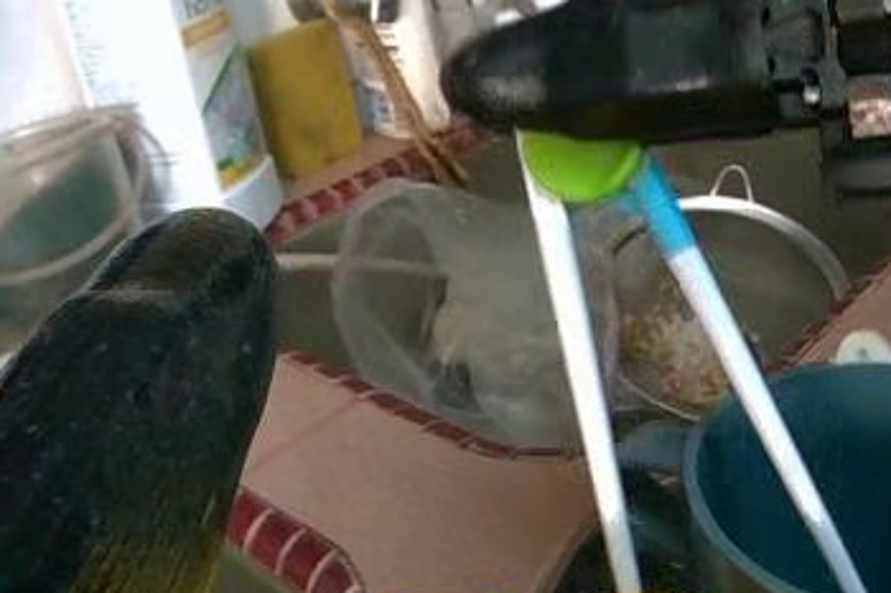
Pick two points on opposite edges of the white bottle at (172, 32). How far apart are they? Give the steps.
True span ≈ 8.2 cm
Opposite edges: (72, 54), (229, 20)
Span in the image = √((229 - 72)² + (54 - 20)²) = 161 px
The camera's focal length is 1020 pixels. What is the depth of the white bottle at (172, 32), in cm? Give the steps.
Distance = focal length × true span / span in the image = 1020 × 8.2 / 161 = 52.0 cm
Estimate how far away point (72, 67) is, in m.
0.589
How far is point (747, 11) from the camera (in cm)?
18.6
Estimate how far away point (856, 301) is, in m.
0.446
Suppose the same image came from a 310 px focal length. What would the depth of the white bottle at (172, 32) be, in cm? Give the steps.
Distance = focal length × true span / span in the image = 310 × 8.2 / 161 = 15.8 cm
